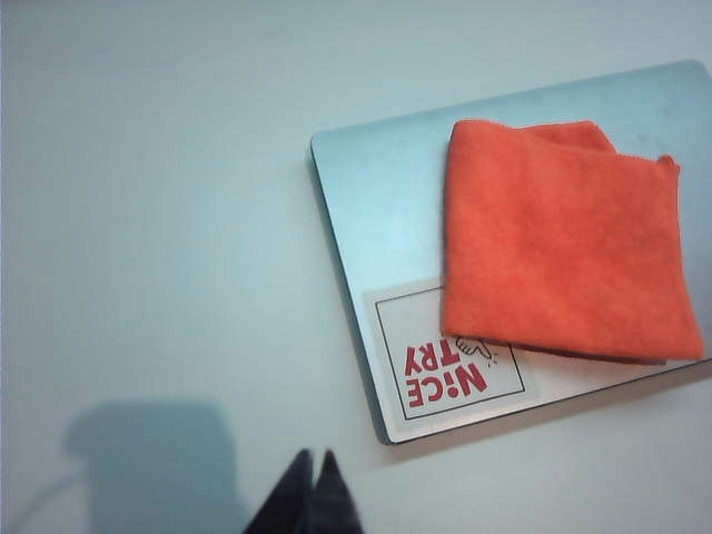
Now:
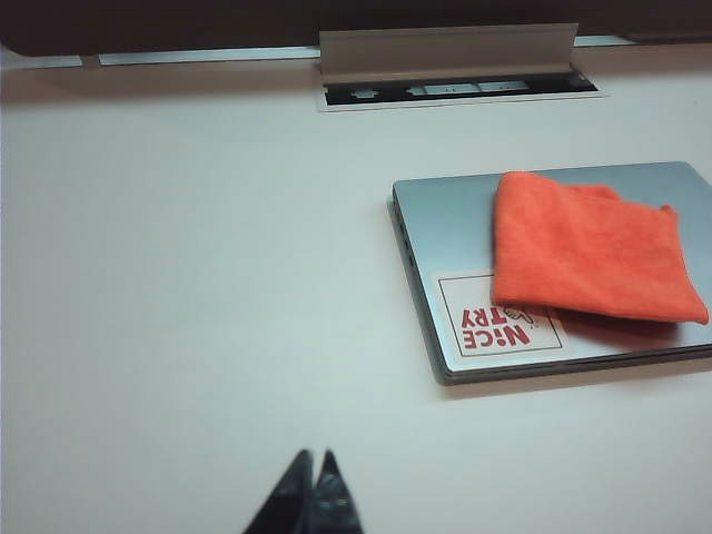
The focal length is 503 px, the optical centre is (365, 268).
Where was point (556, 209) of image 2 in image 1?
[526, 180]
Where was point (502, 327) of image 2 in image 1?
[454, 369]
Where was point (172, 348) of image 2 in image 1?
[52, 432]
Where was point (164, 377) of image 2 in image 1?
[48, 476]
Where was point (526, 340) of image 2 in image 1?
[483, 386]
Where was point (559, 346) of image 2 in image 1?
[521, 389]
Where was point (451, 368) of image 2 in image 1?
[393, 439]
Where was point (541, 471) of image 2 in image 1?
out of view
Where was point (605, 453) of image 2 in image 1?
[566, 514]
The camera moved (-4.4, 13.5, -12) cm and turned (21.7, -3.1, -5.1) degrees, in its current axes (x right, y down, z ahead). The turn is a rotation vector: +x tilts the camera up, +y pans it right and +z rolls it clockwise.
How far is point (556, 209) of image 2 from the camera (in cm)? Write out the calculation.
In image 1: (526, 180)
Lens distortion: small
Corrected for the turn = (526, 180) rotated by (-21.7, 3.1, 5.1) degrees = (558, 389)
Shift in y = 389 - 209 = 180 px
Pixels from centre = 389 - 268 = 121 px
Depth = (focal length * move down - pixels from centre * move ahead) / shift = (503 * 13.5 - 121 * (-12)) / 180 = (6790.5 - (-1452)) / 180 = 8242.5 / 180 = 45.8 cm
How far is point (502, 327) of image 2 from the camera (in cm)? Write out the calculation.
In image 1: (454, 369)
Lens distortion: small
Corrected for the turn = (454, 369) rotated by (-21.7, 3.1, 5.1) degrees = (480, 609)
Shift in y = 609 - 327 = 282 px
Pixels from centre = 609 - 268 = 341 px
Depth = (focal length * move down - pixels from centre * move ahead) / shift = (503 * 13.5 - 341 * (-12)) / 282 = (6790.5 - (-4092)) / 282 = 10882.5 / 282 = 38.6 cm
